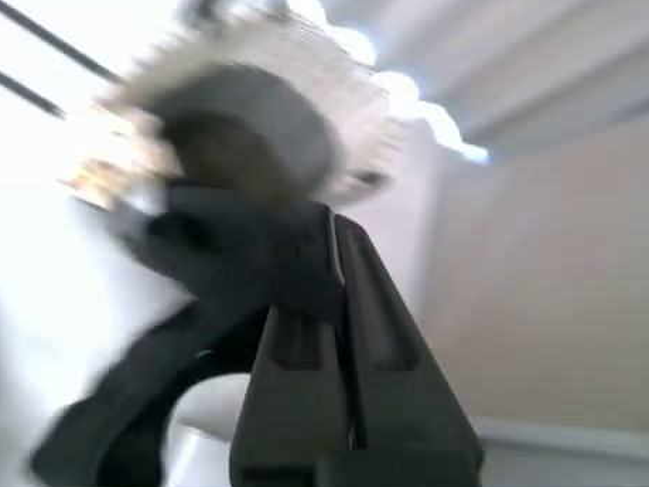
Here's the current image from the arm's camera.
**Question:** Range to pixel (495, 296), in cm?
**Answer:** 121.0 cm.

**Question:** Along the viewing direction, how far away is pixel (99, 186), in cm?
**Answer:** 49.9 cm.

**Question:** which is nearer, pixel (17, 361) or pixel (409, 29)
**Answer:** Pixel (17, 361).

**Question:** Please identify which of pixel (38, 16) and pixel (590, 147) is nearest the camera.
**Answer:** Pixel (38, 16).

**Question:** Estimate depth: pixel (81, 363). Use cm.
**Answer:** 82.8 cm.

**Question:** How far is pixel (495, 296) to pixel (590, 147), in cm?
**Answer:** 46.5 cm.

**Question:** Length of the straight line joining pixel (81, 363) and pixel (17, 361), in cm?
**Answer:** 10.7 cm.

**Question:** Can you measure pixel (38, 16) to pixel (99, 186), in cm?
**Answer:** 69.6 cm.

